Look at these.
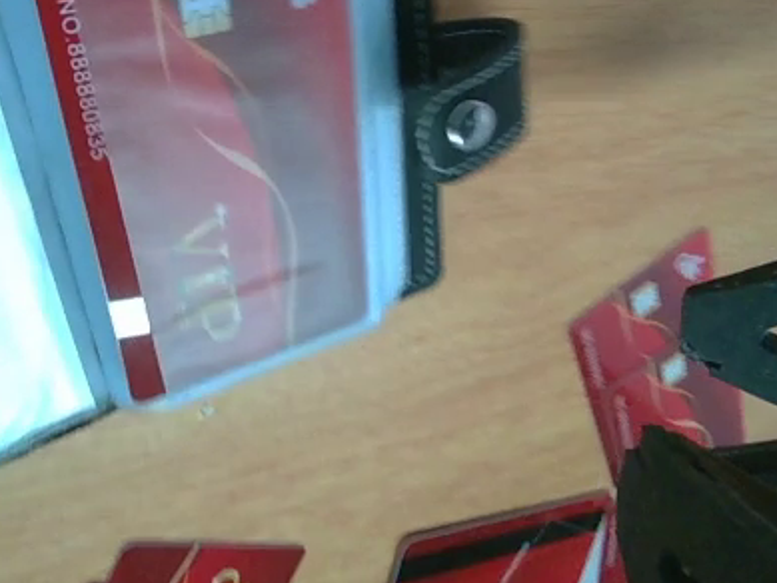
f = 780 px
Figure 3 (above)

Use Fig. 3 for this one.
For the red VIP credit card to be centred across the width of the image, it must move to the right.
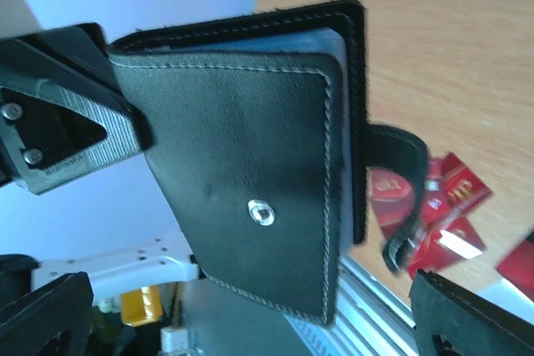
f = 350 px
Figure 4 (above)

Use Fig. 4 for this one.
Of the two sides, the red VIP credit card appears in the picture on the right.
